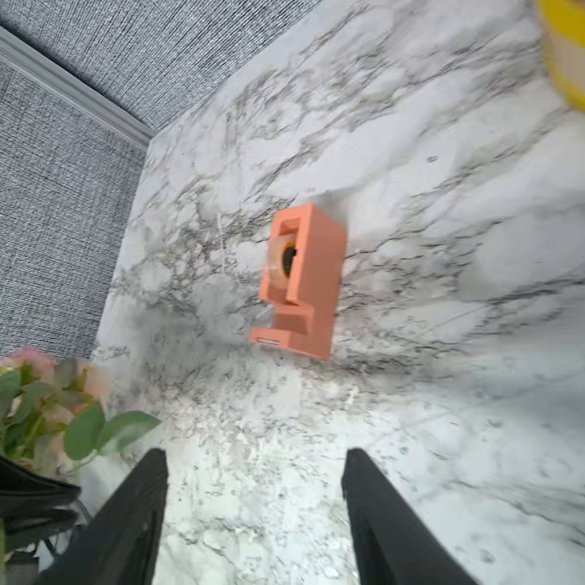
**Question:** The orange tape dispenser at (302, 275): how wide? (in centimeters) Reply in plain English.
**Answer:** Edge to edge, the orange tape dispenser at (302, 275) spans 6.8 centimeters.

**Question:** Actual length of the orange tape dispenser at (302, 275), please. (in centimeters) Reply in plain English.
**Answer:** The object referred to as the orange tape dispenser at (302, 275) is roughly 11.1 centimeters long.

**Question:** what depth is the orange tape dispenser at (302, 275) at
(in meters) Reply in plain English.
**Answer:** The orange tape dispenser at (302, 275) lies at roughly 0.261 meters from the camera.

